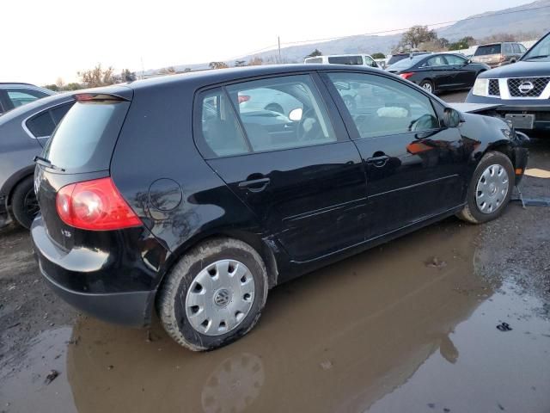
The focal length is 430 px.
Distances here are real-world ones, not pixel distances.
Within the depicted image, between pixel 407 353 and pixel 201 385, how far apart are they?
118 centimetres

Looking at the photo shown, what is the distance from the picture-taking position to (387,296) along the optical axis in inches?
119

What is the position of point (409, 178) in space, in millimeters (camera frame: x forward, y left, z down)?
(3256, -1030, -214)

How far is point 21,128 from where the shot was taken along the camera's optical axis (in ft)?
14.4

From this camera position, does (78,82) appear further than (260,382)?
Yes

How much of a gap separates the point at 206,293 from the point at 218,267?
165 millimetres

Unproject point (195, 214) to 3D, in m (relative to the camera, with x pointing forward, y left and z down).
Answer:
(2.31, 0.43, 0.04)

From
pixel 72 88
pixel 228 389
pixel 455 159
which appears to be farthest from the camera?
pixel 72 88

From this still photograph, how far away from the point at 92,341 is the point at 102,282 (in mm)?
768

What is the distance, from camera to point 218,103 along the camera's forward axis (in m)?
2.55

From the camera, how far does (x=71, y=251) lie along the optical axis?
2.29 metres

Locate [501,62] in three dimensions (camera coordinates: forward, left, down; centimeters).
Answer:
(1917, -1021, -649)

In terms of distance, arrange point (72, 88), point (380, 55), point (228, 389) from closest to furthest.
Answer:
point (228, 389) < point (72, 88) < point (380, 55)

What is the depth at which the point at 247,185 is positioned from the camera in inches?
97.4

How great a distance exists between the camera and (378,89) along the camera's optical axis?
3.33 metres

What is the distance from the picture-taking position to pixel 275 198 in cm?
258

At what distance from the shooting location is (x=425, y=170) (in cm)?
336

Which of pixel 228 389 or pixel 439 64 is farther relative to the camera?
pixel 439 64

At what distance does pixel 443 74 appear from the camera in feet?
47.2

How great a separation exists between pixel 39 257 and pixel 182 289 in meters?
0.95

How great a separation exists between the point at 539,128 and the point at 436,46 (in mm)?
40547

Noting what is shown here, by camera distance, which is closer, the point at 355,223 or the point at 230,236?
the point at 230,236

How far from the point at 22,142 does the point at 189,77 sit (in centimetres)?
271
